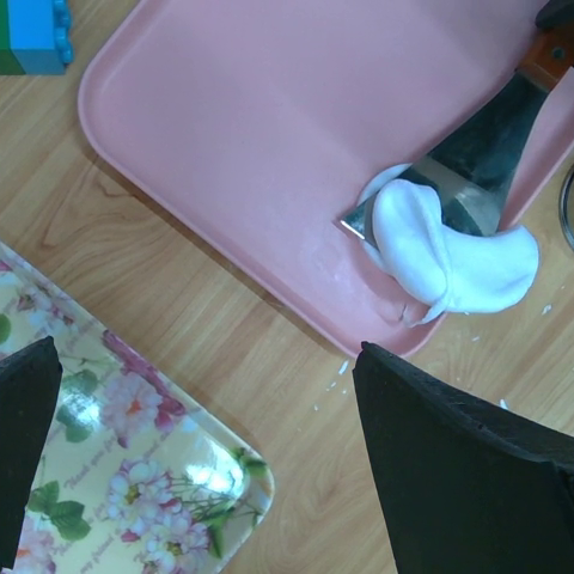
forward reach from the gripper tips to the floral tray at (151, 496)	5 millimetres
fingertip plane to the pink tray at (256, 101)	164 millimetres
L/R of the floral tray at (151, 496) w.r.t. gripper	Left
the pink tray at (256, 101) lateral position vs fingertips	Right 24 millimetres
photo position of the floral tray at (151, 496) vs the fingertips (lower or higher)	Lower
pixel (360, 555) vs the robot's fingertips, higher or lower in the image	Lower
